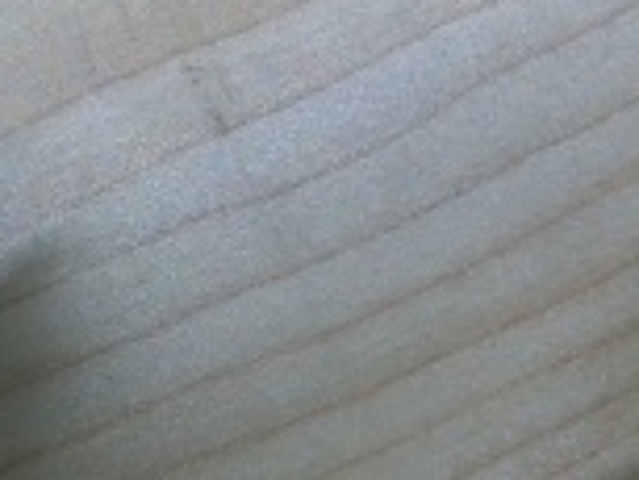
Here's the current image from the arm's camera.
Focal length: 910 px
Depth estimate for the point at x=519, y=344, please. In cm, please. -> ~10.5 centimeters
Tell me the distance from the viewpoint to the point at x=336, y=256. In cm, please. -> ~10.8 centimeters
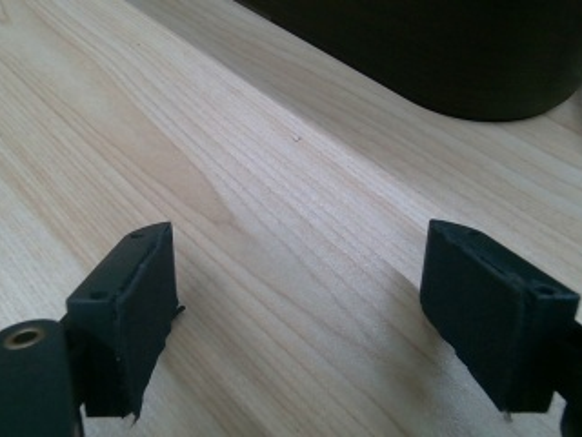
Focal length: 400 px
Depth estimate for the point at x=368, y=325, please. In cm, please. -> ~10.3 centimeters
Tell me the distance from the viewpoint to the point at x=441, y=172. In cm, please. -> ~13.0 centimeters
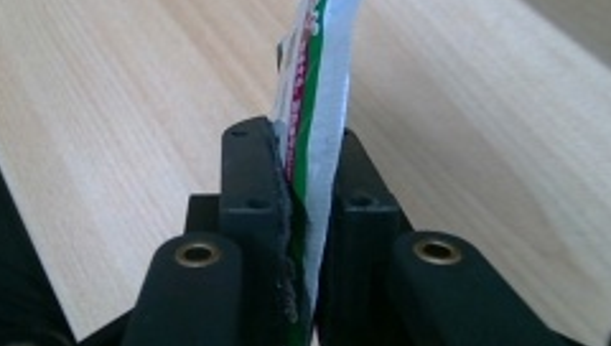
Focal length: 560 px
Depth estimate for the point at x=416, y=8, please. In cm, please. -> ~17.8 centimeters
Tell me the distance from the viewpoint to the point at x=301, y=344. In cm, please. -> ~8.3 centimeters
